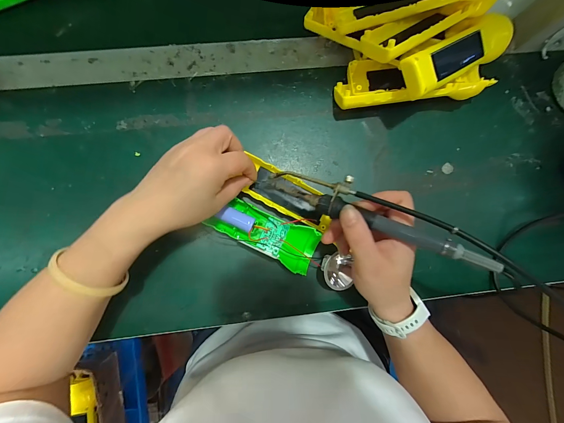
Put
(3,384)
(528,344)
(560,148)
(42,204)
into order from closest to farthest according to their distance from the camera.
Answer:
(3,384) < (42,204) < (560,148) < (528,344)

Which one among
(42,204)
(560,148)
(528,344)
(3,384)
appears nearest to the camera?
(3,384)

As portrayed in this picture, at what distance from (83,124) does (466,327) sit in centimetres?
98.2

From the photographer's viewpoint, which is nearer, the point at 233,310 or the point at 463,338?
the point at 233,310

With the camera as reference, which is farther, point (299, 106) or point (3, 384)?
point (299, 106)

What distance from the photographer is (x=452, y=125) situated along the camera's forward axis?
344mm

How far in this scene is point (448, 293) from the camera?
32.6cm

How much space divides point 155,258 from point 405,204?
0.27 m

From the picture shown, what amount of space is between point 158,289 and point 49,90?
0.27 metres

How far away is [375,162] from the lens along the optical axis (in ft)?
1.10

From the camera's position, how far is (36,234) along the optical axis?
30.1 centimetres

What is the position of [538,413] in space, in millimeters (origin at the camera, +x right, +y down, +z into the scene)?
(567, 447, 592)

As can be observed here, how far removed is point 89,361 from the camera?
1.332 ft

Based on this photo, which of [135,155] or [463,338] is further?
[463,338]

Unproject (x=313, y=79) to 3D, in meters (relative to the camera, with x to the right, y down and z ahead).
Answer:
(0.039, -0.165, 0.336)

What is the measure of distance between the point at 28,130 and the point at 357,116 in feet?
1.28

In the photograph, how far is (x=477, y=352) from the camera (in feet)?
2.41

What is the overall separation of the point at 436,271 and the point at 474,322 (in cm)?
57.5

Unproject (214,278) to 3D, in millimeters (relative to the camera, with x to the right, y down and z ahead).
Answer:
(-78, 78, 310)

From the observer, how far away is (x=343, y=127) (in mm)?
334

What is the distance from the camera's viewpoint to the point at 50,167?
1.007ft

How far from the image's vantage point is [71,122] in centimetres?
31.4

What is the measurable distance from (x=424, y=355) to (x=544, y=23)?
0.40 meters
